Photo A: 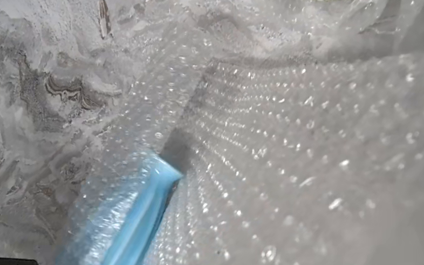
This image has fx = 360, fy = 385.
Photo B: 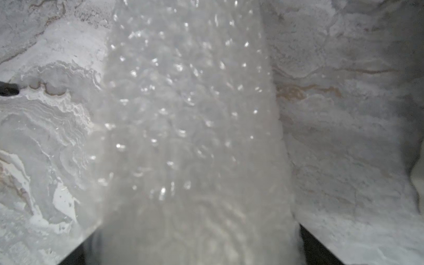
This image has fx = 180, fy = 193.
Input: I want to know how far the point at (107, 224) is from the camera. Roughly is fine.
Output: Looking through the camera, the point at (107, 224) is about 138 millimetres away.
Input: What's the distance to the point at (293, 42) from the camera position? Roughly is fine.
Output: The point at (293, 42) is at a depth of 144 millimetres.
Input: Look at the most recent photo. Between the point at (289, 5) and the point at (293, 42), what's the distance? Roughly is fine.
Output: The actual distance between the point at (289, 5) and the point at (293, 42) is close to 31 millimetres.
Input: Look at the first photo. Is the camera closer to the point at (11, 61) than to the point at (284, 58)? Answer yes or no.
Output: no
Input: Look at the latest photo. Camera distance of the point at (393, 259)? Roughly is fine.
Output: The distance from the camera to the point at (393, 259) is 119 millimetres.
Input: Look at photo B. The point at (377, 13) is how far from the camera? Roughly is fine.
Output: The distance between the camera and the point at (377, 13) comes out to 139 millimetres.
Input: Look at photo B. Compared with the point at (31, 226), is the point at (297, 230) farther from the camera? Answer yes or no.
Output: no
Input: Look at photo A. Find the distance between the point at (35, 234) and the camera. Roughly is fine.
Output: The point at (35, 234) is at a depth of 361 millimetres.
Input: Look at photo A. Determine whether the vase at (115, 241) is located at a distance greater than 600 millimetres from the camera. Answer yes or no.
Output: no
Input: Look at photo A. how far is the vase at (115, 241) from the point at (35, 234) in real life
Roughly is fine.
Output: From the point at (35, 234) to the vase at (115, 241) it is 135 millimetres.
